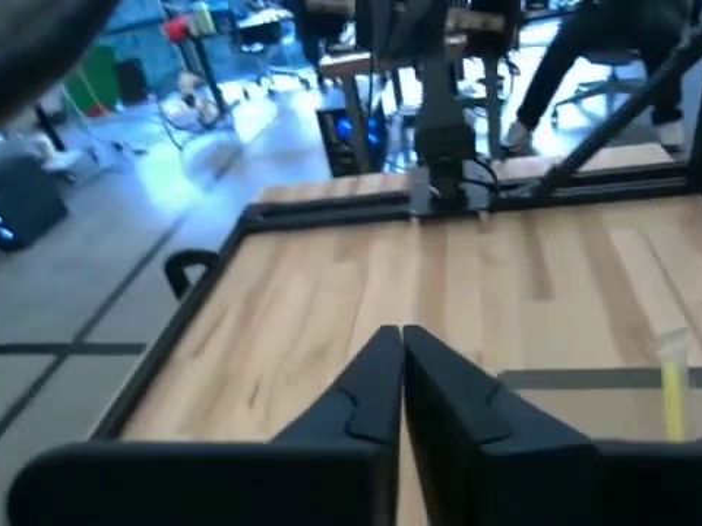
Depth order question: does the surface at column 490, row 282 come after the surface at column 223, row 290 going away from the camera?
no
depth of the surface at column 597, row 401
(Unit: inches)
~17.6 inches
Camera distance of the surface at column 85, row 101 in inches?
~201.7 inches
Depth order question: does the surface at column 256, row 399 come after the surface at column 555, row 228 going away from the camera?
no
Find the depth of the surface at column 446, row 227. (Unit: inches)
~29.8 inches
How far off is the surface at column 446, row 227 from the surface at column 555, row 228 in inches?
~6.4 inches
